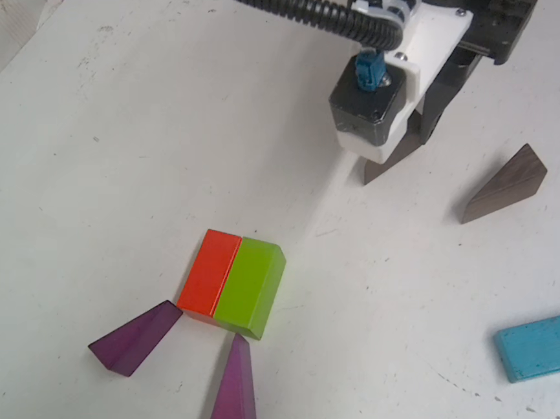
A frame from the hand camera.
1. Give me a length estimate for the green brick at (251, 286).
Around 6.1 centimeters, longest side.
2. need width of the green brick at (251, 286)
3.5 centimeters, roughly.
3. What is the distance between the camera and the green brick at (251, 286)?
It's roughly 30.2 centimeters from the lens.
